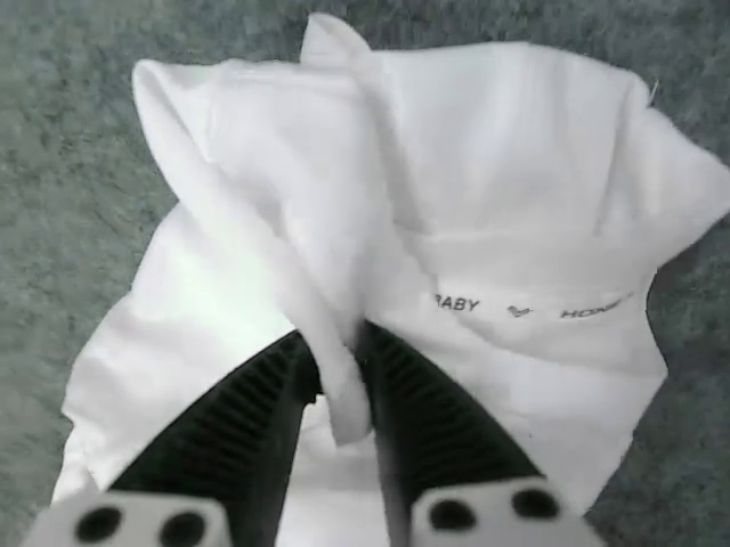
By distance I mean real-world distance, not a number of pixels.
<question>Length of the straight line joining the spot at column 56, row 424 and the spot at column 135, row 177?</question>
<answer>Looks like 0.096 m.</answer>
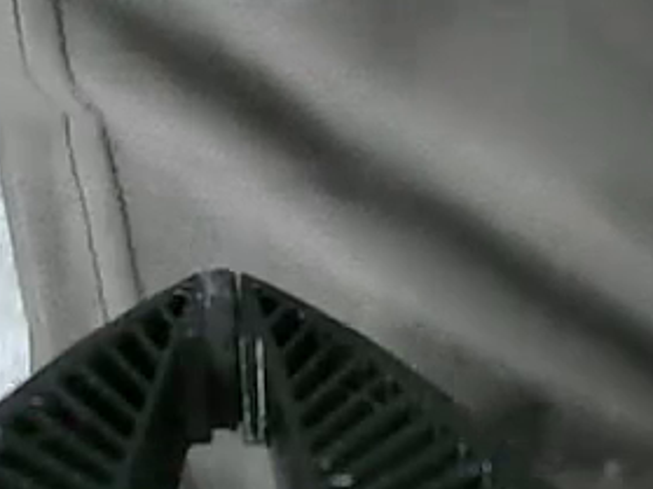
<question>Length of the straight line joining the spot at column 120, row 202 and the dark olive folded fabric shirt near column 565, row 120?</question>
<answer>Looks like 0.081 m.</answer>
